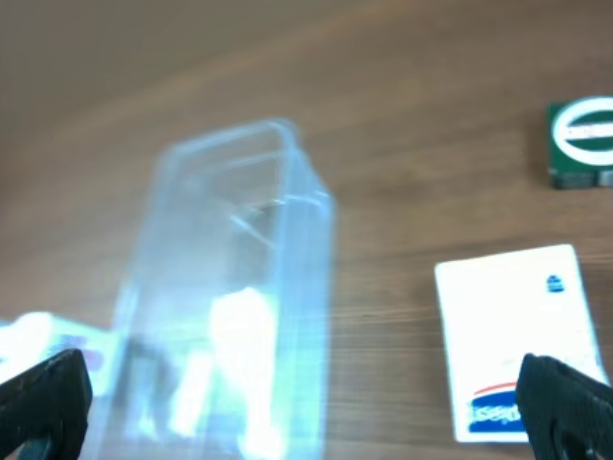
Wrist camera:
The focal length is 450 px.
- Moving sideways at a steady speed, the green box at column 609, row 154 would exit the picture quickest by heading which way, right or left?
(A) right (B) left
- (A)
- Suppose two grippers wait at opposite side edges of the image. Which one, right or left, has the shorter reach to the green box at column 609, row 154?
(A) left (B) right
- (B)
